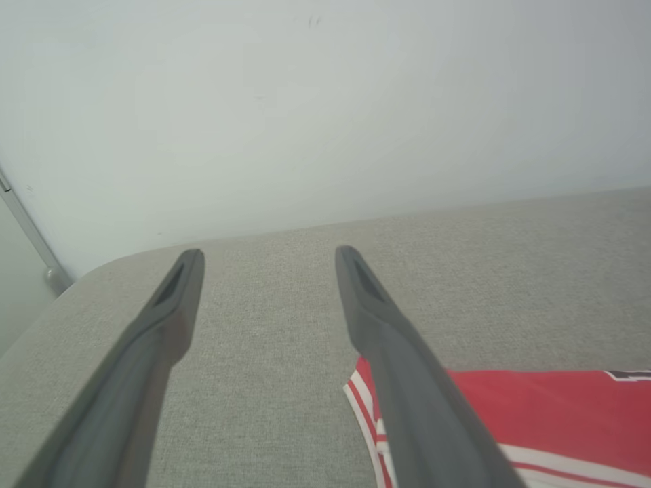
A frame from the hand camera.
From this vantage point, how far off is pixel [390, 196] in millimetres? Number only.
633
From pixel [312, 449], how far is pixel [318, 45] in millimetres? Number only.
518
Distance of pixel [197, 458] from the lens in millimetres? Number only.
208
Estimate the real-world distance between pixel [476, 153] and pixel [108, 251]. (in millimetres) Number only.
786
